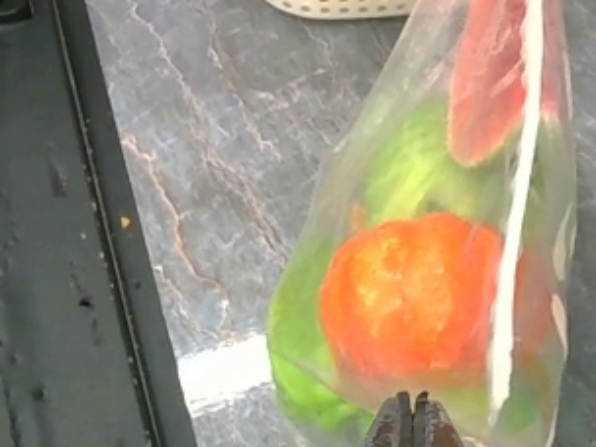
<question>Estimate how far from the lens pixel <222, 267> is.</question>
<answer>Around 41.9 centimetres</answer>
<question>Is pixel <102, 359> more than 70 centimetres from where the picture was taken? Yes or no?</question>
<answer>No</answer>
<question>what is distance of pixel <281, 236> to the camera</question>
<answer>Around 42.4 centimetres</answer>
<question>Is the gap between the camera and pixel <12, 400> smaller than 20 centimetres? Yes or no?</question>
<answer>No</answer>
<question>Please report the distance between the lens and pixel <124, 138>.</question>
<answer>Around 45.7 centimetres</answer>
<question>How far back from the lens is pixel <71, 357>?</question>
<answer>Around 40.1 centimetres</answer>
